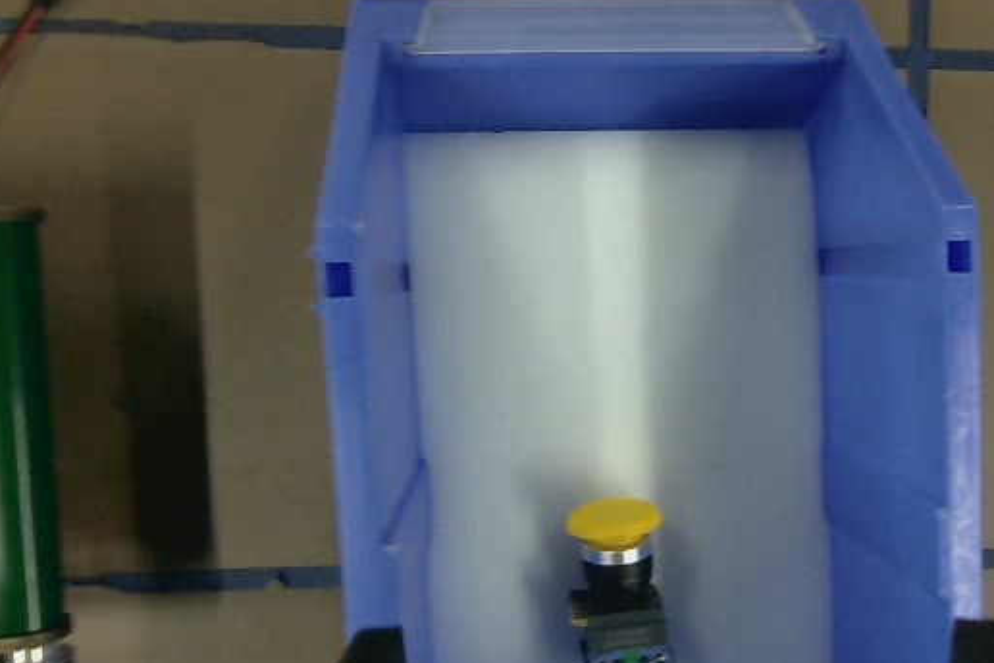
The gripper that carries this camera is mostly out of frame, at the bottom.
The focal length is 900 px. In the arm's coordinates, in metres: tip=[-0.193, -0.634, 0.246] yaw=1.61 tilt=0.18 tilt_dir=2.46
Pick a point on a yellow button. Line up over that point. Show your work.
Yellow button: pixel (617, 523)
Spot straight below the gripper: (573, 470)
Gap right in the picture ~ 0.015 m
Gap up in the picture ~ -0.018 m
Picture right, in the arm's axes = (cos(yaw), sin(yaw)) = (cos(1.61), sin(1.61)) = (-0.039, 0.999)
Picture up, in the arm's axes = (-sin(yaw), cos(yaw)) = (-0.999, -0.039)
Move = gap right * picture right + gap up * picture up = 0.015 * (-0.039, 0.999) + (-0.018) * (-0.999, -0.039) = (0.017, 0.016) m
Target = tip + move = (-0.193, -0.634) + (0.017, 0.016) = (-0.176, -0.618) m
Length of the move = sqrt(0.017**2 + 0.016**2) = 0.023 m
Lined up to begin with (within 0.02 m)? 0.023 >= 0.02, so no
